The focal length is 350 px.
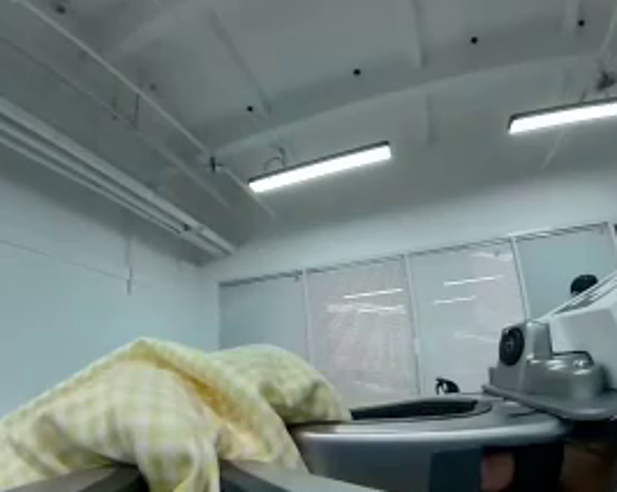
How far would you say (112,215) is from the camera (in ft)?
9.342

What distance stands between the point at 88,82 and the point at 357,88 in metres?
2.299

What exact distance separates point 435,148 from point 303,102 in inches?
62.49

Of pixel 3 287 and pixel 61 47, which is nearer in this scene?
pixel 3 287

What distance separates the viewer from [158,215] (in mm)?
2932

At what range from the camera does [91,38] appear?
6.993ft

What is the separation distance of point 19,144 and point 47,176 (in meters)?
0.583

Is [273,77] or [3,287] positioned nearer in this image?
[3,287]

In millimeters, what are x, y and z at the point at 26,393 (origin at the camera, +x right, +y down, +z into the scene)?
(-1762, 966, 1614)

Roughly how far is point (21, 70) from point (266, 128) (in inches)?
85.88

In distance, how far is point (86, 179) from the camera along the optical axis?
7.174 feet

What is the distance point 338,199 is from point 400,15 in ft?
6.501

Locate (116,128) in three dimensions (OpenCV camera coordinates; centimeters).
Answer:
(-173.2, -119.8, 293.9)

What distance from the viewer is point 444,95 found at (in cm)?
343.9

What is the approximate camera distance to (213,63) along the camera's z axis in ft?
9.050

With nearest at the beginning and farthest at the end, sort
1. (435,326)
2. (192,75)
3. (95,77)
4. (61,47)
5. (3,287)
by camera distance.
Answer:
(3,287)
(61,47)
(95,77)
(192,75)
(435,326)

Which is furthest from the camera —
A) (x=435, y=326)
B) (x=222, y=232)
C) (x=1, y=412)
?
(x=222, y=232)

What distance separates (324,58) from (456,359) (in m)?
2.864

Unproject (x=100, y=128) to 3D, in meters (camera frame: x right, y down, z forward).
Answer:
(-1.772, -1.138, 2.712)

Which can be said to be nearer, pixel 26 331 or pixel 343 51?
pixel 26 331

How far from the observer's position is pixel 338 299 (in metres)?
3.738

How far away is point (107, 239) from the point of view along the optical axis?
2.724 metres

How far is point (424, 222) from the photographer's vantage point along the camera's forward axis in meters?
3.777
